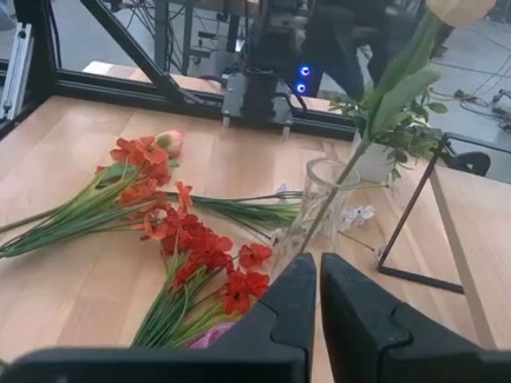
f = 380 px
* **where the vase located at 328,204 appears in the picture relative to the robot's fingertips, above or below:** above
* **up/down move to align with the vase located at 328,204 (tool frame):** down by 0.048 m
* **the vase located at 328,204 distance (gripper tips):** 0.204 m
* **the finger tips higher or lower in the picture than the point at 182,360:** higher
